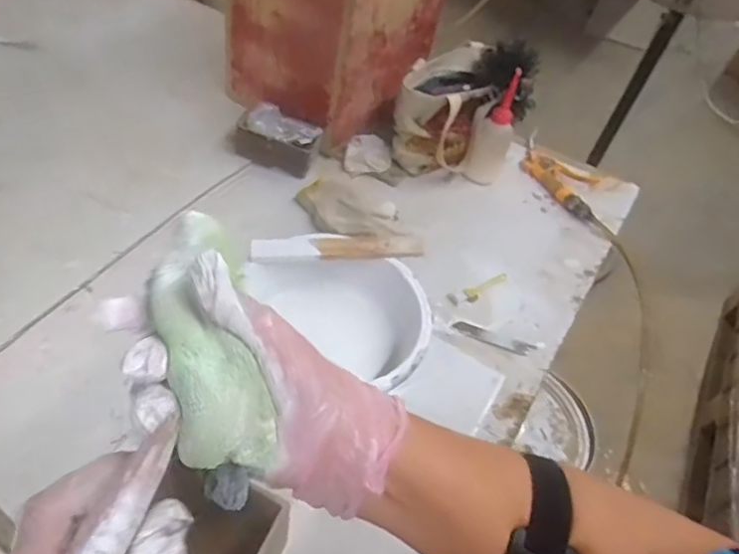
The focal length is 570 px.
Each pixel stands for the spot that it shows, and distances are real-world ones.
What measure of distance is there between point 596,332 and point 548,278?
0.89 metres

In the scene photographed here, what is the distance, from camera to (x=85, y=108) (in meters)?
1.02

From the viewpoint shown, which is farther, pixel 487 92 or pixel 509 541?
pixel 487 92

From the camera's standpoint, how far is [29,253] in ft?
2.31

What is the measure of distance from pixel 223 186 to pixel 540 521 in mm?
673

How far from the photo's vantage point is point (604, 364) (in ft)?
5.23

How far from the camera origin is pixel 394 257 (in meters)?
0.67

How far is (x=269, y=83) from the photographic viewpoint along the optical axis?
922 millimetres

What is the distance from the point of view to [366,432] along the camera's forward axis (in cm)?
27.1

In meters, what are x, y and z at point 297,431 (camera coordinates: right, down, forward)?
(-0.034, 0.072, 0.262)

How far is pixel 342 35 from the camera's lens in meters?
0.81

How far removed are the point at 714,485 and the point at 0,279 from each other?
1.37m

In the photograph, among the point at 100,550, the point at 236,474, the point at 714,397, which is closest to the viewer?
the point at 100,550

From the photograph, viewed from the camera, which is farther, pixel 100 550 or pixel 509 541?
pixel 509 541

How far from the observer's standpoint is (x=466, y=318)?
74.9cm

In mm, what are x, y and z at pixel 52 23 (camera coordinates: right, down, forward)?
(-643, -514, 1112)

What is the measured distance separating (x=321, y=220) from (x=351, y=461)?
0.57 meters

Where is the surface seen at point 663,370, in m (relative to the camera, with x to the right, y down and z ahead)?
(0.827, 0.265, 1.670)

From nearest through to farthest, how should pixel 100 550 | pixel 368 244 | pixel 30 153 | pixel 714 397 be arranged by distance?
1. pixel 100 550
2. pixel 368 244
3. pixel 30 153
4. pixel 714 397

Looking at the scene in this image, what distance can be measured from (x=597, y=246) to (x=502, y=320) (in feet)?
0.75

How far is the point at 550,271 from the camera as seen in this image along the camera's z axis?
0.84 metres

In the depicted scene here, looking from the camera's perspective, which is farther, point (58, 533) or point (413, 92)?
point (413, 92)

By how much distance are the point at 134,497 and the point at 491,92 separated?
2.785 feet
